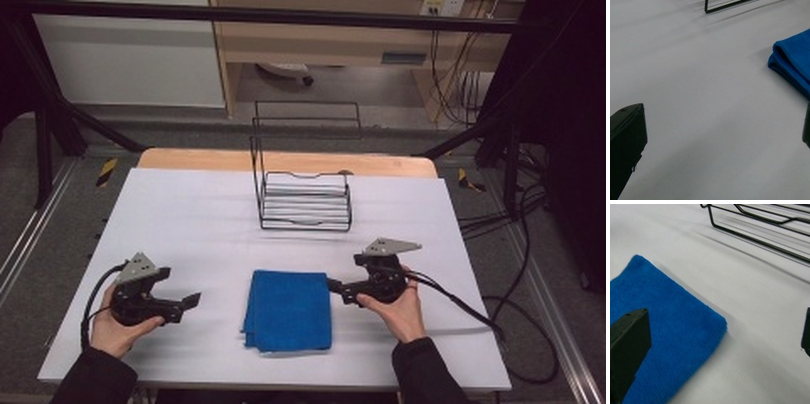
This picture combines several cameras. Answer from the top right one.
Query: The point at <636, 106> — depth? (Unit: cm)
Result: 8.6 centimetres
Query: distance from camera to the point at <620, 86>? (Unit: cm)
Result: 17.4 centimetres
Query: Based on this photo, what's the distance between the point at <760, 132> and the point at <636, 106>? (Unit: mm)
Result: 114 millimetres
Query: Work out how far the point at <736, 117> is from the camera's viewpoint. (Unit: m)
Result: 0.169 metres
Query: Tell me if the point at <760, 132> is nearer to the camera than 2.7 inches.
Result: no
